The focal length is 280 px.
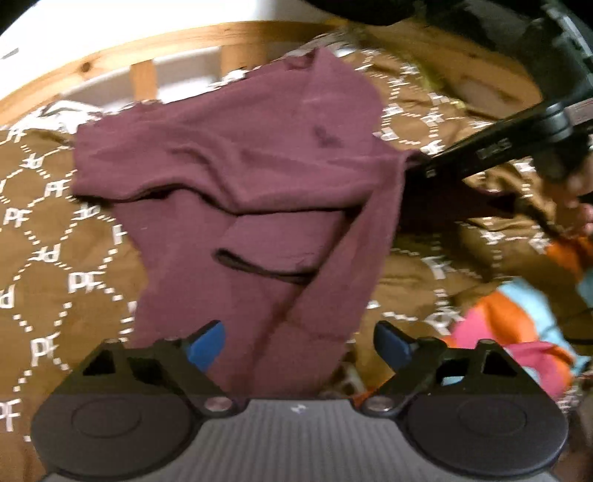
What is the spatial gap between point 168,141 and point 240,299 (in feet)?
0.724

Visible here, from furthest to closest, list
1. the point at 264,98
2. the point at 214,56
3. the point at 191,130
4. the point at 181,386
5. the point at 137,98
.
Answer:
the point at 214,56, the point at 137,98, the point at 264,98, the point at 191,130, the point at 181,386

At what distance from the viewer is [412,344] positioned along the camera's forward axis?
0.093 m

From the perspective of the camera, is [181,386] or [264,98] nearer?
[181,386]

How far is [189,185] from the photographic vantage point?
0.249 metres

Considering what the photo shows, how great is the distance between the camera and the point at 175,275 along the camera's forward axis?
19.1cm

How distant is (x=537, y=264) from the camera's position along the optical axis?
21.7 centimetres

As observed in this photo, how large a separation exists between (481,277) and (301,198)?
0.187 m

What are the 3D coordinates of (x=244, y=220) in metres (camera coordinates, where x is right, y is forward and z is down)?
(-0.049, 0.238, -0.033)

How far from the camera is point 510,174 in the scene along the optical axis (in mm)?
272

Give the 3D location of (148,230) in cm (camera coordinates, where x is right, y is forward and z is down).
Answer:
(-13.5, 21.7, -2.4)

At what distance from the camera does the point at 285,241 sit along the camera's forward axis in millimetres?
225

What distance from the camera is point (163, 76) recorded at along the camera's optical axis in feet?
1.340

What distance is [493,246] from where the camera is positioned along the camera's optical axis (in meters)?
0.242

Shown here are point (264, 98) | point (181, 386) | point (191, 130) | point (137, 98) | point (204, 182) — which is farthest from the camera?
point (137, 98)

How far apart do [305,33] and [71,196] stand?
1.990ft

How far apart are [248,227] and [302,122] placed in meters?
0.189

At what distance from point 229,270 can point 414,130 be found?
1.067 feet

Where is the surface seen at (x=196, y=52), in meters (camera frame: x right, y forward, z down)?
(-0.210, 0.412, -0.413)

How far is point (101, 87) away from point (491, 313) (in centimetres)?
65.2

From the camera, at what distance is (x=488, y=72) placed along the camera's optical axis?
0.364 meters

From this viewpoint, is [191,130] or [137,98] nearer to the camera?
[191,130]
